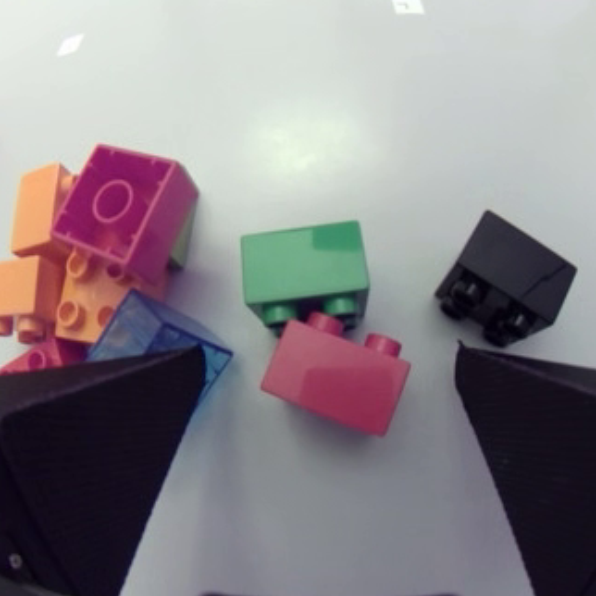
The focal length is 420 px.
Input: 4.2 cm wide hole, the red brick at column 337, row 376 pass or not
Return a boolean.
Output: True
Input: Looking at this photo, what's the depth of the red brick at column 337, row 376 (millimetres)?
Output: About 94 mm
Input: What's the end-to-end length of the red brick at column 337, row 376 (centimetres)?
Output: About 3.1 cm
